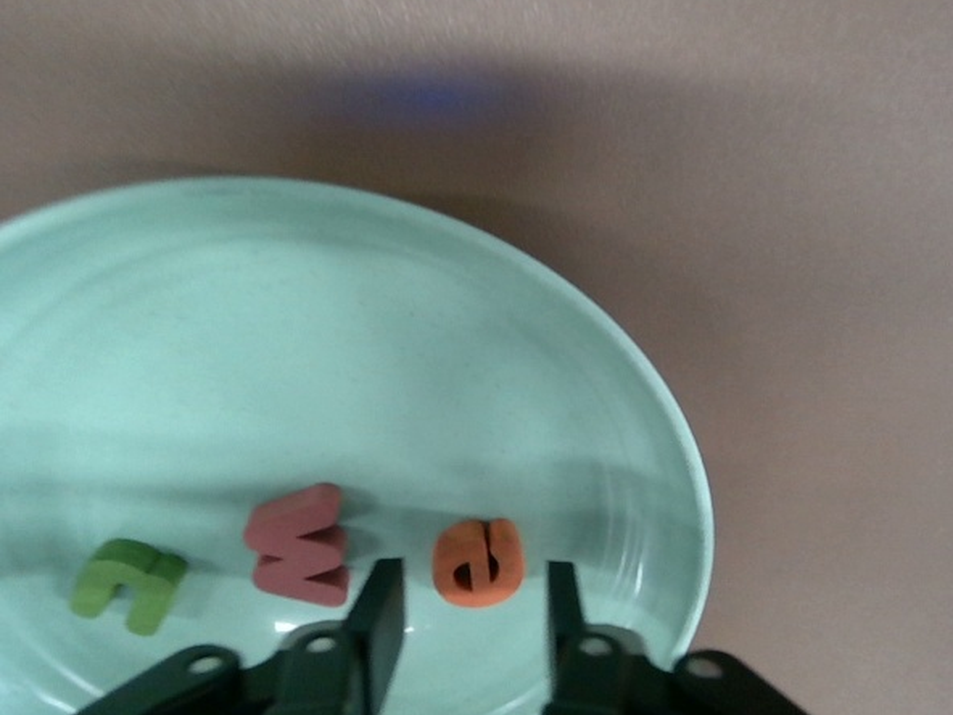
For a straight-on approach to the pale green plate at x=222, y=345, what lateral and vertical repositioning does the gripper need first in centimetres? Number only. Use signs: + is right and down.
-5.7, -6.8
